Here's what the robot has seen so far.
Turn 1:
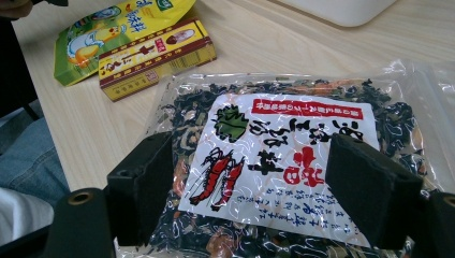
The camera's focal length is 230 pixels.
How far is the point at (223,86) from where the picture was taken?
Approx. 20.4 cm.
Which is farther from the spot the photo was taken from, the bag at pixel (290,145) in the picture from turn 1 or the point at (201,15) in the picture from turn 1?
The point at (201,15) in the picture from turn 1.
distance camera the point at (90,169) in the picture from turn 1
Approx. 20.2 cm.
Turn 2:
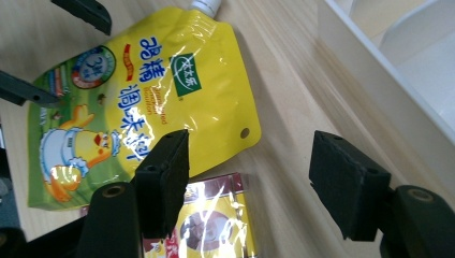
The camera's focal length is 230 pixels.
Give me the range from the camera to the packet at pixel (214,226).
Approx. 13.7 cm.
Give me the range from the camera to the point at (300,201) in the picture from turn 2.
Approx. 14.9 cm.
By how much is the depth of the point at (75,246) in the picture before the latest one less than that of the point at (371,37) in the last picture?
10.8 cm.
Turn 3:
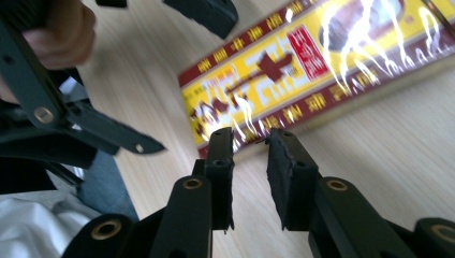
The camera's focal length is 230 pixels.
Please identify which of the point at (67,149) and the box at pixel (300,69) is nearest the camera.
The box at pixel (300,69).
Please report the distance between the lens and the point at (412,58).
Approx. 8.7 cm.
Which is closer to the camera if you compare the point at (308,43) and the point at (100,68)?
The point at (308,43).
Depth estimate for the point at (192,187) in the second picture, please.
Approx. 14.6 cm.
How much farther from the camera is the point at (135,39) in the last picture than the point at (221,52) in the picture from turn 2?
3.0 cm.
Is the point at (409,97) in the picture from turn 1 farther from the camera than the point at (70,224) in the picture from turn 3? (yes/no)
No.
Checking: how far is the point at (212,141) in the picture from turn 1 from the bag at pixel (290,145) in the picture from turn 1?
Approx. 5.5 cm.
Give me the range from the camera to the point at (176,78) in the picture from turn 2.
Approx. 17.5 cm.
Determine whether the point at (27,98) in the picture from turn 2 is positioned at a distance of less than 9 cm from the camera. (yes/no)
No.
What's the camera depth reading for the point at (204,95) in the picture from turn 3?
Approx. 12.8 cm.
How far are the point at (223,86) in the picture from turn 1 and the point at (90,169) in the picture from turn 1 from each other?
Approx. 13.6 cm.
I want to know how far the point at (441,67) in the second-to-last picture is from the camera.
Approx. 14.2 cm.
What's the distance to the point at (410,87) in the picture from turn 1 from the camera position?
Approx. 17.7 cm.
